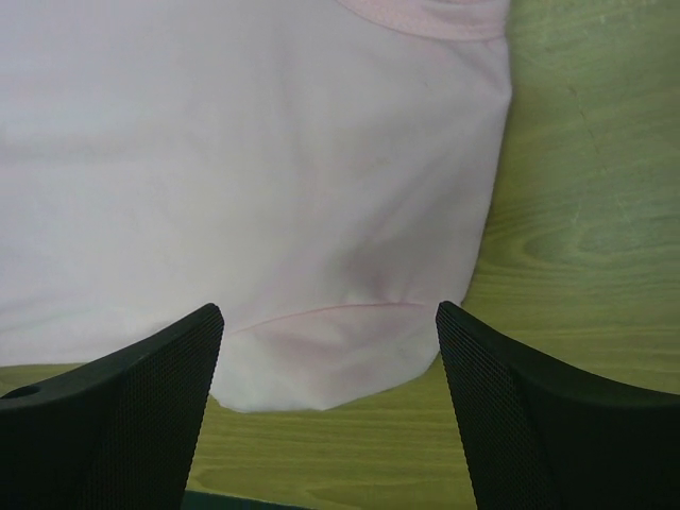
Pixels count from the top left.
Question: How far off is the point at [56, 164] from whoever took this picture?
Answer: 10.5 inches

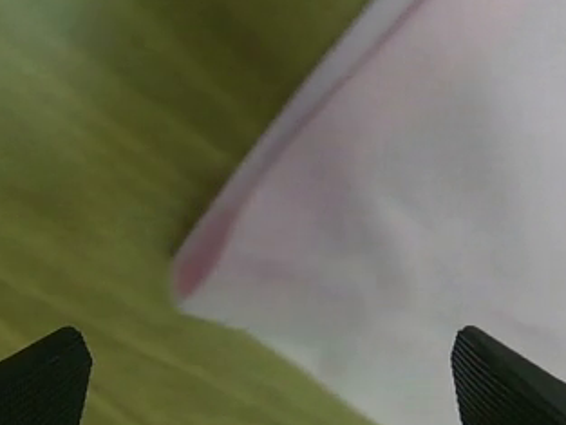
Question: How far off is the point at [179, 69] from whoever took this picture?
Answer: 6.1 inches

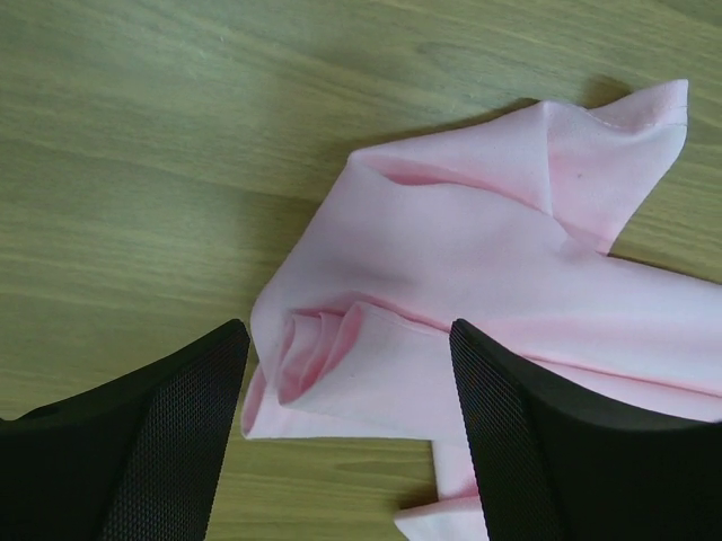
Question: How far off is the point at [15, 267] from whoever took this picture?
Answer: 7.4 inches

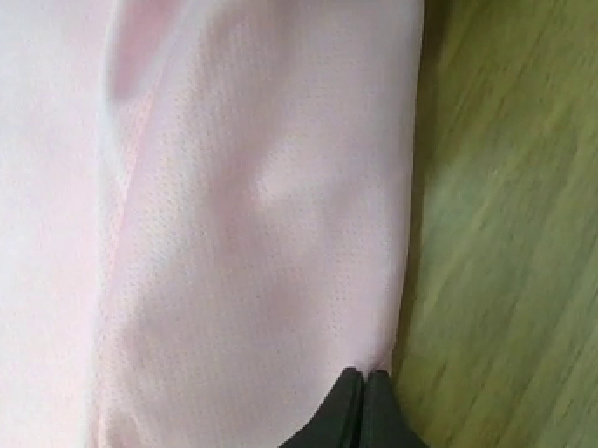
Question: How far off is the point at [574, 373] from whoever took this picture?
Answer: 5.8 inches

